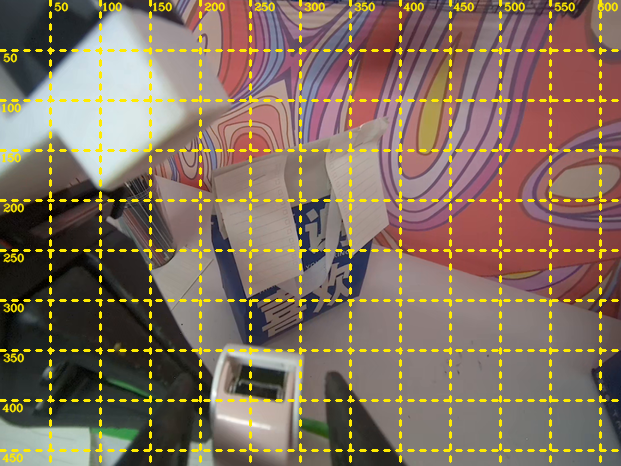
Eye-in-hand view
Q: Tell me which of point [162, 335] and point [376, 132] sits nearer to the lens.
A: Point [162, 335]
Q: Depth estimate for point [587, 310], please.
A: About 0.538 m
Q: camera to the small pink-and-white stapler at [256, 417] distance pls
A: About 0.095 m
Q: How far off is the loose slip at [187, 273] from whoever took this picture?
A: About 0.478 m
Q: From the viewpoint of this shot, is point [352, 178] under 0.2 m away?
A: No
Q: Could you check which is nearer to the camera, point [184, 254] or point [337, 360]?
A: Point [337, 360]
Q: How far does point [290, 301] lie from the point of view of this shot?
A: About 0.381 m
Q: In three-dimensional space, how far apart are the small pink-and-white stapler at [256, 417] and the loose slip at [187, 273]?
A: About 0.434 m
